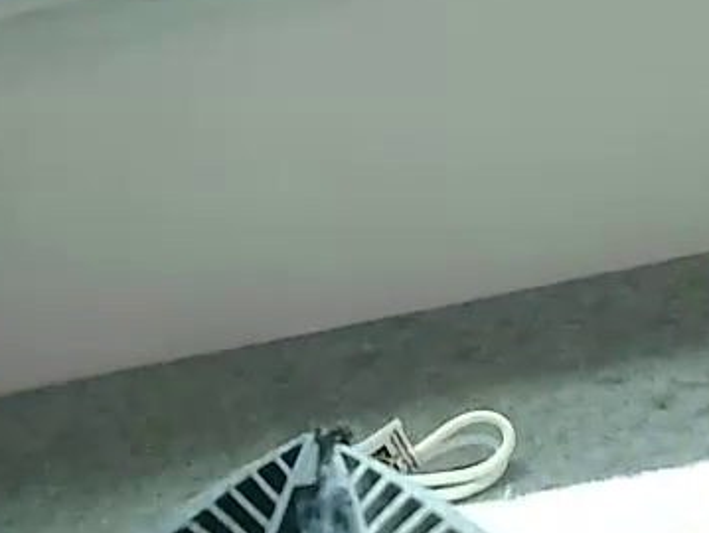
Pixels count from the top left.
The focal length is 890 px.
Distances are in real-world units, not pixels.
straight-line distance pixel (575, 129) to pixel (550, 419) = 17cm
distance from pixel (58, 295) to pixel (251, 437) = 17cm
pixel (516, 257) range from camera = 55cm
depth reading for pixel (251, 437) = 49cm
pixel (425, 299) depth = 57cm
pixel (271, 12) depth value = 48cm
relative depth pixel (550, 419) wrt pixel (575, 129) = -7cm
